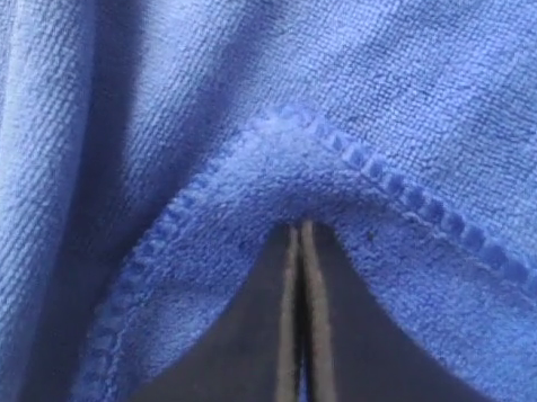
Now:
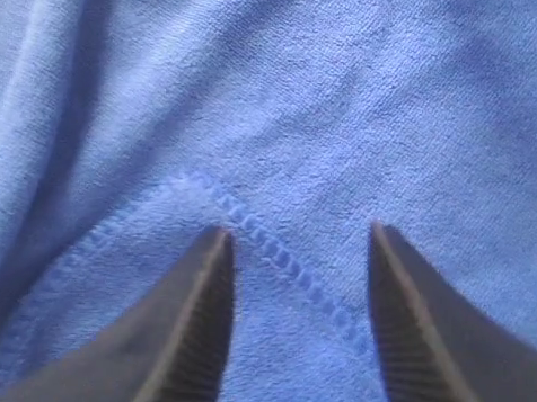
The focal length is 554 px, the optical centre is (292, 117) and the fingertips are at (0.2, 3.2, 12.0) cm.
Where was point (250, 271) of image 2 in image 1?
[390, 233]
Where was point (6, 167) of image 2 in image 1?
[29, 141]
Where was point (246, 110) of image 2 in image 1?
[345, 9]
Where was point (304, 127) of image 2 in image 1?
[436, 18]
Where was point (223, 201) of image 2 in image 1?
[333, 141]
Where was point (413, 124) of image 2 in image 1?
out of view
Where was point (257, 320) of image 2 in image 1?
[412, 299]
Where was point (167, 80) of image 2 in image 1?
out of view
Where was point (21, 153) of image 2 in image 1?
[46, 119]
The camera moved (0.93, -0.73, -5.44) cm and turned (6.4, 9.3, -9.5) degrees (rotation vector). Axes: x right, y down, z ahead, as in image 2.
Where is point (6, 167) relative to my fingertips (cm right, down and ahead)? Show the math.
In image 1: (29, 141)
Lens distortion: small
Without the rotation = (29, 141) rotated by (-6.4, -9.3, 9.5) degrees = (-99, 152)
Disparity in x = -99 - 6 = -105 px
Pixels from centre = -99 - 292 = -391 px
Depth = (focal length * move right - pixels from centre * move ahead) / disparity = (554 * 0.93 - (-391) * (-5.44)) / (-105) = (515.22 - 2127.04) / (-105) = -1611.82 / (-105) = 15.4 cm
Right of the camera = (x - centre x) * depth / focal length = (6 - 292) * 15.4 / 554 = -8.0 cm
Down from the camera = (y - centre y) * depth / focal length = (167 - 117) * 15.4 / 554 = 1.4 cm
From the fingertips = (right, down, depth) - fingertips = (-8.0, 1.4, 15.4) - (0.2, 3.2, 12.0) = (-8.2, -1.8, 3.4) cm
Between the fingers? no
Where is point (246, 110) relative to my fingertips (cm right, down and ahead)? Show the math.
In image 1: (345, 9)
Lens distortion: small
Without the rotation = (345, 9) rotated by (-6.4, -9.3, 9.5) degrees = (267, 75)
Disparity in y = 75 - 110 = -35 px
Pixels from centre = 75 - 117 = -42 px
Depth = (focal length * move down - pixels from centre * move ahead) / disparity = (554 * (-0.73) - (-42) * (-5.44)) / (-35) = (-404.42 - 228.48) / (-35) = -632.9 / (-35) = 18.1 cm
Right of the camera = (x - centre x) * depth / focal length = (246 - 292) * 18.1 / 554 = -1.5 cm
Down from the camera = (y - centre y) * depth / focal length = (110 - 117) * 18.1 / 554 = -0.2 cm
From the fingertips = (right, down, depth) - fingertips = (-1.5, -0.2, 18.1) - (0.2, 3.2, 12.0) = (-1.7, -3.4, 6.1) cm
Between the fingers? no
